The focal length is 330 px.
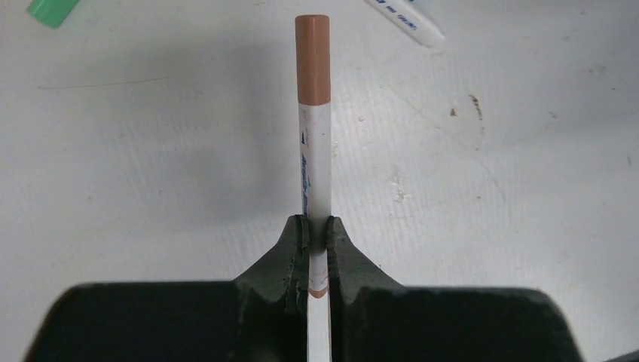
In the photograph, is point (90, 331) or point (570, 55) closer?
point (90, 331)

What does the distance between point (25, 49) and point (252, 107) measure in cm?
11.4

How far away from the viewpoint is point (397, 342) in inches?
1.18

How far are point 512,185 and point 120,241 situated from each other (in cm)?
25.1

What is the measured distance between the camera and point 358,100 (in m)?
0.193

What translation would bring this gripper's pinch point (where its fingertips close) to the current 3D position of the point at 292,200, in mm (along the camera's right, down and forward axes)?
(-18, -8, 51)

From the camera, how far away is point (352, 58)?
0.187 metres

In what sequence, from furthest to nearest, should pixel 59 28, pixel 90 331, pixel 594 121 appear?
pixel 594 121
pixel 59 28
pixel 90 331

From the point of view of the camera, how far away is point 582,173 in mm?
226

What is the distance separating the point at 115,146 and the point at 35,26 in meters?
0.067

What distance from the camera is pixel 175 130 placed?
0.182m

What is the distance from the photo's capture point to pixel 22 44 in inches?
6.37

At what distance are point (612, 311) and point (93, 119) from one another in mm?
390

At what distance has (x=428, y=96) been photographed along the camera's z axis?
0.650ft

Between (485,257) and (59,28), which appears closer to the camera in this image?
(59,28)

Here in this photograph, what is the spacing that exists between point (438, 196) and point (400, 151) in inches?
1.62

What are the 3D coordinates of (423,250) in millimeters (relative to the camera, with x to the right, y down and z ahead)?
(67, 45, 221)

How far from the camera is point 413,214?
21.4 centimetres

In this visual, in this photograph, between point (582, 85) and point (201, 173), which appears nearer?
point (201, 173)

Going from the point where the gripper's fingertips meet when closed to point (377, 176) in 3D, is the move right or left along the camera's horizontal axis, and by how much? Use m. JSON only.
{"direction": "right", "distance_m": 0.035}

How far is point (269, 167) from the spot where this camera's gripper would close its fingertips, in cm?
6.1

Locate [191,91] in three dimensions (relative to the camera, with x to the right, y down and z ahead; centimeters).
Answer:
(-7.3, -5.1, 17.8)

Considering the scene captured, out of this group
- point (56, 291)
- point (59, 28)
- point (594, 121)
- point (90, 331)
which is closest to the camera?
point (90, 331)

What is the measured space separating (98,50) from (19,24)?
35 mm

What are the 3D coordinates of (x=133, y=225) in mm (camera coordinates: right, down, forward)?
(-111, 24, 190)

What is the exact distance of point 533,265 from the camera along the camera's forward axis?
238mm

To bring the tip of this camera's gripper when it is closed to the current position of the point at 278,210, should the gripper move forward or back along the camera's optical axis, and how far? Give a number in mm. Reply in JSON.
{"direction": "forward", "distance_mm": 51}
